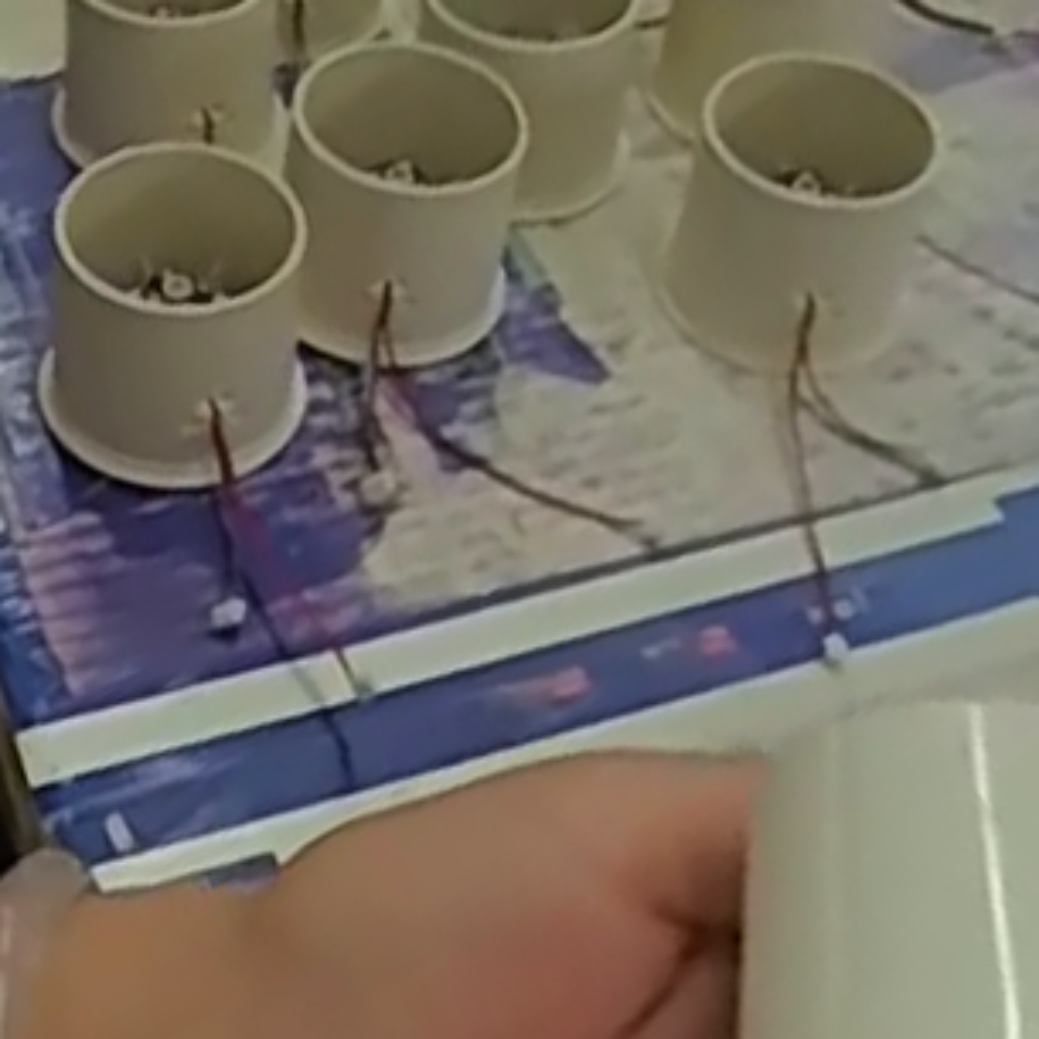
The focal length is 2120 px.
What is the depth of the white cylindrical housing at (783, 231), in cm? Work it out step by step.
Edges: (836, 56), (756, 370)
Actual size ≈ 7.2 cm
Size in the image = sqrt((836 - 756)^2 + (370 - 56)^2) = 324 px
Depth = focal length * actual size / size in the image = 2120 * 7.2 / 324 = 47.1 cm
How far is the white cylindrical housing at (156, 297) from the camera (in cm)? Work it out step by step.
Edges: (171, 143), (171, 491)
Actual size ≈ 7.4 cm
Size in the image = 491 - 143 = 348 px
Depth = focal length * actual size / size in the image = 2120 * 7.4 / 348 = 45.1 cm
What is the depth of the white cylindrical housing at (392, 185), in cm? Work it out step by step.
Edges: (407, 40), (407, 367)
Actual size ≈ 7.3 cm
Size in the image = 367 - 40 = 327 px
Depth = focal length * actual size / size in the image = 2120 * 7.3 / 327 = 47.3 cm
